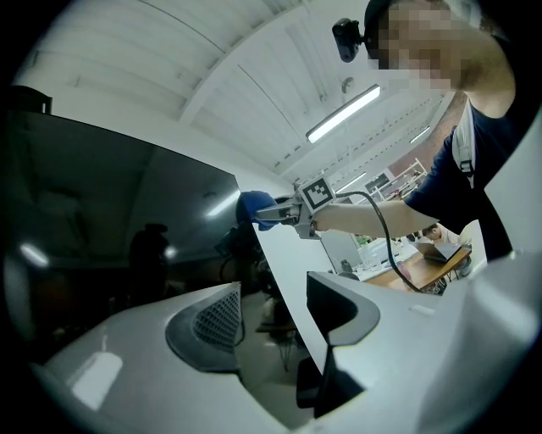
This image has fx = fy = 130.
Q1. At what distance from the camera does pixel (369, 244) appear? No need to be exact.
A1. 141 centimeters.

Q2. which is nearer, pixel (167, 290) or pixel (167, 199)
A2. Pixel (167, 290).

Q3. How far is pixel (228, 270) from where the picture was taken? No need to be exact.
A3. 19 centimeters.

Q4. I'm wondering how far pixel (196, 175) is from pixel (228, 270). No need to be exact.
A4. 20 centimeters.

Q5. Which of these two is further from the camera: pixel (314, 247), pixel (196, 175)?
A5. Pixel (314, 247).

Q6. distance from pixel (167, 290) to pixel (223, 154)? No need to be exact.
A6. 134 centimeters.

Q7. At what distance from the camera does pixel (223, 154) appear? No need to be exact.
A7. 119 centimeters.

